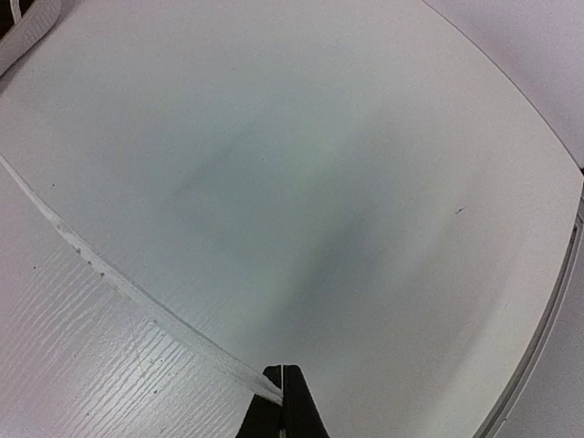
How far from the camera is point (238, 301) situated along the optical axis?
0.181 meters

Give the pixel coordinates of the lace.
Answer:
(119, 278)

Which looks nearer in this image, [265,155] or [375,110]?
[265,155]

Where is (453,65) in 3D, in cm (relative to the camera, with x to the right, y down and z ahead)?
(16.6, -15.2, 25.3)

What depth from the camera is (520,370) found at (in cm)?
19.5

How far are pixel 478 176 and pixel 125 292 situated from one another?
27.7cm

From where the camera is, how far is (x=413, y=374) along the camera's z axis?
185 mm

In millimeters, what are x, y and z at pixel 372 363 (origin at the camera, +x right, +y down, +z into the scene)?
(56, 93, 183)

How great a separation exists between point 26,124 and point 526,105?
1.576 ft

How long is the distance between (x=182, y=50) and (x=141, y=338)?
20.9cm

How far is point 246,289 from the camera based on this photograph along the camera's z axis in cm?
18.3

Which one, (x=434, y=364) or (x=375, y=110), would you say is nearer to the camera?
(x=434, y=364)

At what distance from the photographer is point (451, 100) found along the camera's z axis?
0.240m

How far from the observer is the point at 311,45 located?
0.230 m

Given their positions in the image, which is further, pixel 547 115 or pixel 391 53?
pixel 547 115

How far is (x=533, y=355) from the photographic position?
199mm

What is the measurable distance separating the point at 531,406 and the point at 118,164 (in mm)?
385

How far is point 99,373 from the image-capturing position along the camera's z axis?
0.515ft
